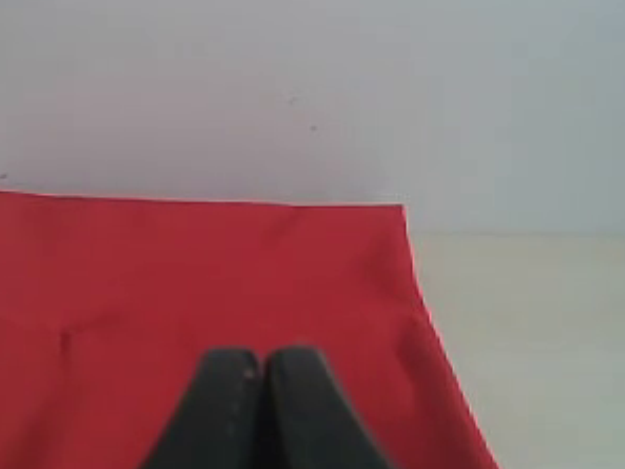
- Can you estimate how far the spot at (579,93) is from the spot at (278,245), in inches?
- Roughly 8.9in.
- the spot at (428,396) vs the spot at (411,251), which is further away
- The spot at (411,251) is the more distant one.
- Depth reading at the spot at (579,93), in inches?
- I'd say 27.5in.
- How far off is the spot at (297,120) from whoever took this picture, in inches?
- Looks like 27.1in.
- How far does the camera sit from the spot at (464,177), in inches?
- Roughly 28.4in from the viewpoint.
